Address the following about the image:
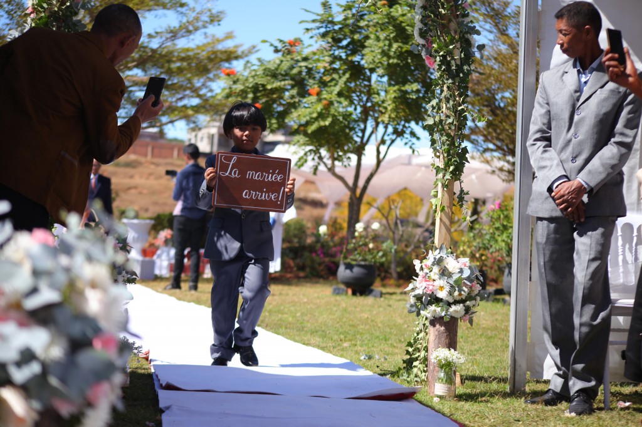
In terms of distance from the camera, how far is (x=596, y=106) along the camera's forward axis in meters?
4.12

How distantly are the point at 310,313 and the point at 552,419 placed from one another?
17.8 feet

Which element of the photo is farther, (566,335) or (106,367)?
(566,335)

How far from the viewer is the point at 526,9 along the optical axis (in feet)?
15.5

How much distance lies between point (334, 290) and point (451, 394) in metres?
7.70

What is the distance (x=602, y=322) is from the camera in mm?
4066

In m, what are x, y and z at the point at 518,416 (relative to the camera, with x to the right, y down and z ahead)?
(1.13, 1.16, 3.95)

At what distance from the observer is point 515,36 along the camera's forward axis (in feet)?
43.9

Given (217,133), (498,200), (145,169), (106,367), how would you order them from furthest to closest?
(145,169), (217,133), (498,200), (106,367)

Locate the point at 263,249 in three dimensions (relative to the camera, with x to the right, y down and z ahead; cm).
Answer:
(-42, 26, 507)

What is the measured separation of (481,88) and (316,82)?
3512 mm

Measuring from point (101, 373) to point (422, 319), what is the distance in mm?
3834

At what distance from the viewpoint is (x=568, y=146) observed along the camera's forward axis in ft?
13.8

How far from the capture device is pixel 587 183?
4016 millimetres

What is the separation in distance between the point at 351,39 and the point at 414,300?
10.9 metres

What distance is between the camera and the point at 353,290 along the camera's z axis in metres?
11.8

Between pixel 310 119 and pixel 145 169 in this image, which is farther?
pixel 145 169

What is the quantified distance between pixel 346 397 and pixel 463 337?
3.35 meters

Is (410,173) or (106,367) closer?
(106,367)

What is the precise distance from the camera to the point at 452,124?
4.80 metres

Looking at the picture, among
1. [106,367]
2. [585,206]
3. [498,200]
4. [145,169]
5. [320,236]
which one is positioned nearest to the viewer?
[106,367]

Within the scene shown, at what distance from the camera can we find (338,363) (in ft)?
17.8

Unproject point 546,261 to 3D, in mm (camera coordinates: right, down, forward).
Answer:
(1390, 296, 4258)
